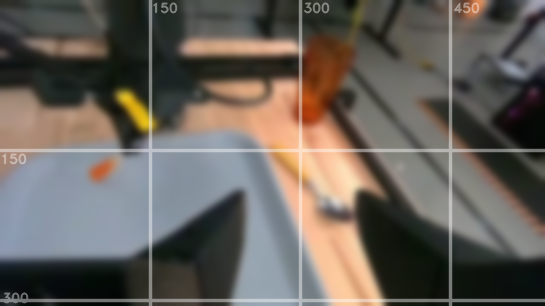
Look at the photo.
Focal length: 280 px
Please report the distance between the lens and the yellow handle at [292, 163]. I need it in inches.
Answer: 19.1 inches
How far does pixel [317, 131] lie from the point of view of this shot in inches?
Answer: 22.3 inches
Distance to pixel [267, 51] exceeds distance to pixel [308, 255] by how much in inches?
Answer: 15.3 inches
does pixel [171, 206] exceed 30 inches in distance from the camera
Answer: No
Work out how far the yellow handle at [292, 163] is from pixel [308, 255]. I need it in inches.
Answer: 6.8 inches
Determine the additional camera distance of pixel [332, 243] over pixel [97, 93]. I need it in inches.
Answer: 4.5 inches
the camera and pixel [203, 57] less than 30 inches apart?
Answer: Yes
